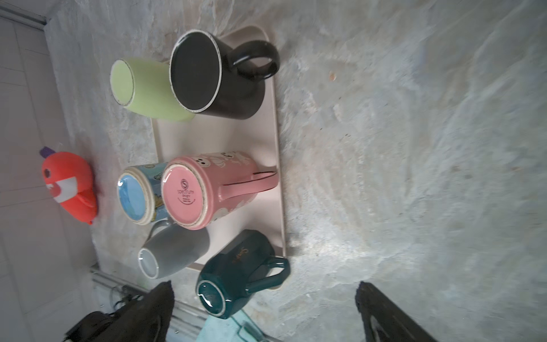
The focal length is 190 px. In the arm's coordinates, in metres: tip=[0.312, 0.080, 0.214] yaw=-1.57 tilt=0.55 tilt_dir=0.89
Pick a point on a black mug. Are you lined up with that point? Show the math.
Black mug: pixel (217, 81)
Going straight down, the gripper lands at: (326, 201)
Gap right in the picture ~ -0.109 m
Gap up in the picture ~ 0.137 m
Picture right, in the arm's axes = (cos(yaw), sin(yaw)) = (cos(-1.57), sin(-1.57)) = (0.001, -1.000)
Picture up, in the arm's axes = (-sin(yaw), cos(yaw)) = (1.000, 0.001)
Move = gap right * picture right + gap up * picture up = -0.109 * (0.001, -1.000) + 0.137 * (1.000, 0.001) = (0.137, 0.109) m
Target = tip + move = (0.312, 0.080) + (0.137, 0.109) = (0.449, 0.189) m
Length of the move = sqrt(0.137**2 + 0.109**2) = 0.175 m
Lined up (within 0.02 m)? 0.175 >= 0.02, so no
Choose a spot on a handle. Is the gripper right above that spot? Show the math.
Handle: pixel (255, 49)
Going straight down, the gripper lands at: (326, 201)
Gap right in the picture ~ -0.067 m
Gap up in the picture ~ 0.165 m
Picture right, in the arm's axes = (cos(yaw), sin(yaw)) = (cos(-1.57), sin(-1.57)) = (0.001, -1.000)
Picture up, in the arm's axes = (-sin(yaw), cos(yaw)) = (1.000, 0.001)
Move = gap right * picture right + gap up * picture up = -0.067 * (0.001, -1.000) + 0.165 * (1.000, 0.001) = (0.165, 0.067) m
Target = tip + move = (0.312, 0.080) + (0.165, 0.067) = (0.477, 0.147) m
Length of the move = sqrt(0.165**2 + 0.067**2) = 0.178 m
Lined up (within 0.02 m)? 0.178 >= 0.02, so no
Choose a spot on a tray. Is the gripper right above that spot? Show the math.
Tray: pixel (208, 134)
Going straight down, the gripper lands at: (326, 201)
Gap right in the picture ~ -0.214 m
Gap up in the picture ~ 0.095 m
Picture right, in the arm's axes = (cos(yaw), sin(yaw)) = (cos(-1.57), sin(-1.57)) = (0.001, -1.000)
Picture up, in the arm's axes = (-sin(yaw), cos(yaw)) = (1.000, 0.001)
Move = gap right * picture right + gap up * picture up = -0.214 * (0.001, -1.000) + 0.095 * (1.000, 0.001) = (0.095, 0.214) m
Target = tip + move = (0.312, 0.080) + (0.095, 0.214) = (0.407, 0.294) m
Length of the move = sqrt(0.095**2 + 0.214**2) = 0.234 m
Lined up (within 0.02 m)? 0.234 >= 0.02, so no
